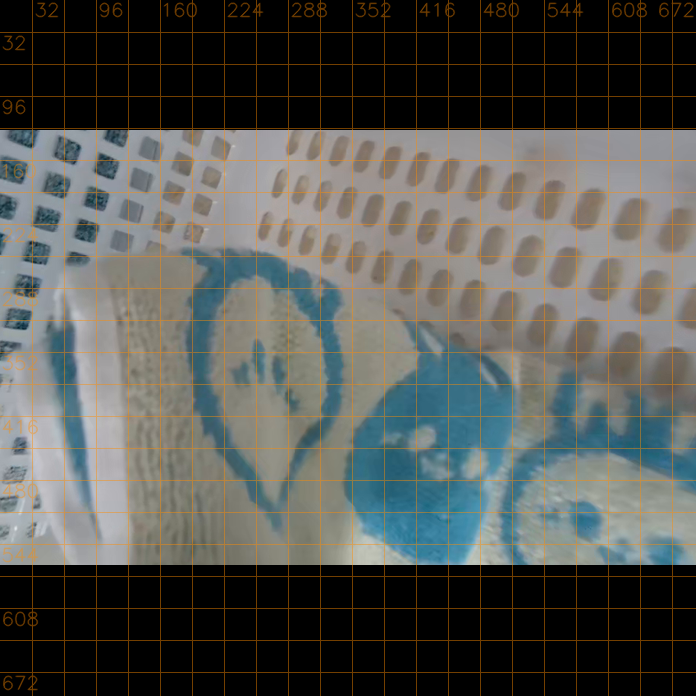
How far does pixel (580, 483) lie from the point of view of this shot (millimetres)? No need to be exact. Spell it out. one hundred forty millimetres
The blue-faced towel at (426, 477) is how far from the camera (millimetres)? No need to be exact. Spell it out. one hundred thirty-two millimetres
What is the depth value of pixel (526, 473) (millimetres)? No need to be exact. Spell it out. one hundred forty-three millimetres
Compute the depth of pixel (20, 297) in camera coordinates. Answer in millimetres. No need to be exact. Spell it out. one hundred thirty-nine millimetres
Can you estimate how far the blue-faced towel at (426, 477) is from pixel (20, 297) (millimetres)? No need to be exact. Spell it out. one hundred twenty-five millimetres
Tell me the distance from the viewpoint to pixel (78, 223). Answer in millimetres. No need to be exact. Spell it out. one hundred forty-six millimetres
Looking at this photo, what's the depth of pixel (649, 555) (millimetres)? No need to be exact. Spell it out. one hundred thirty-seven millimetres
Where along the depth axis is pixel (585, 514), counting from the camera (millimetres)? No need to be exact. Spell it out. one hundred forty millimetres
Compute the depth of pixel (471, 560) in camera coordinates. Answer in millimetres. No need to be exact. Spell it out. one hundred forty-six millimetres
